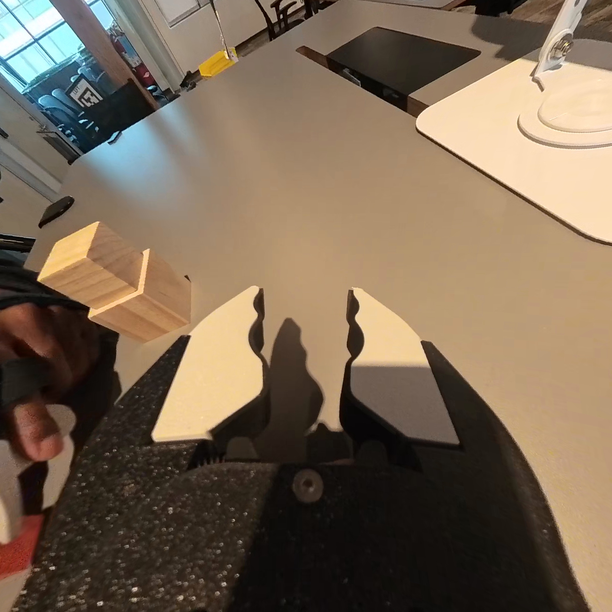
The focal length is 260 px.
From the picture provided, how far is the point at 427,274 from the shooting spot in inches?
6.96

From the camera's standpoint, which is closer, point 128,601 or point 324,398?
point 128,601

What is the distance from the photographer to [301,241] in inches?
9.24

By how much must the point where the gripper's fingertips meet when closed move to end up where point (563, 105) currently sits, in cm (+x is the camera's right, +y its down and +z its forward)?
(19.9, -14.4, 5.4)

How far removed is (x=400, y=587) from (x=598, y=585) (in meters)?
0.123

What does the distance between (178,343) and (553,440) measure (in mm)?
165

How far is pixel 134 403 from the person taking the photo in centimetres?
6.7

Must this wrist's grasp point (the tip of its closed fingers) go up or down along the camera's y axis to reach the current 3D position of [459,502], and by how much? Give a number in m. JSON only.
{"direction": "down", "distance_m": 0.046}

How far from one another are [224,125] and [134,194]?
0.187 metres

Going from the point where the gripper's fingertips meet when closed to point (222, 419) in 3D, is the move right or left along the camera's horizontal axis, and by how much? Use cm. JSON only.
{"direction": "left", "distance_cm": 2.0}

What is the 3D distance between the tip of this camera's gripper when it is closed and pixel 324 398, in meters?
0.070

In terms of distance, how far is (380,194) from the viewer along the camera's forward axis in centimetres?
23.1

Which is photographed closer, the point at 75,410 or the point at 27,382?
the point at 27,382

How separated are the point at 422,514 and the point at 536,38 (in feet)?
1.488

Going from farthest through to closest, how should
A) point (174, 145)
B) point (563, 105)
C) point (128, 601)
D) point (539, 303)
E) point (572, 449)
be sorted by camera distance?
point (174, 145)
point (563, 105)
point (539, 303)
point (572, 449)
point (128, 601)

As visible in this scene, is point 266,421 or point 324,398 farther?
point 324,398

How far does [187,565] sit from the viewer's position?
0.039 meters

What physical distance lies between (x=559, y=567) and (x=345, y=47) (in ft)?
2.035

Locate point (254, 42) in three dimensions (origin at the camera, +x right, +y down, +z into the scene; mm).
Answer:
(-910, -4620, 4509)

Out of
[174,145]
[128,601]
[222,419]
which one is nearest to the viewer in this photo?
[128,601]

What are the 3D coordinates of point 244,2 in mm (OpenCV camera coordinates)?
(-1038, -5167, 4365)

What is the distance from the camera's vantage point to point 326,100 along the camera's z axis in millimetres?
357

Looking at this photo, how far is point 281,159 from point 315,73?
22.7 centimetres

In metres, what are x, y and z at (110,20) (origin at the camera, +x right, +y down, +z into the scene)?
(-3.016, -4.414, 3.966)

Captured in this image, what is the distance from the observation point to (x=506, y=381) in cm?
13.3

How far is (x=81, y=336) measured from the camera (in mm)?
212

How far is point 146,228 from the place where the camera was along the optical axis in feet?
1.126
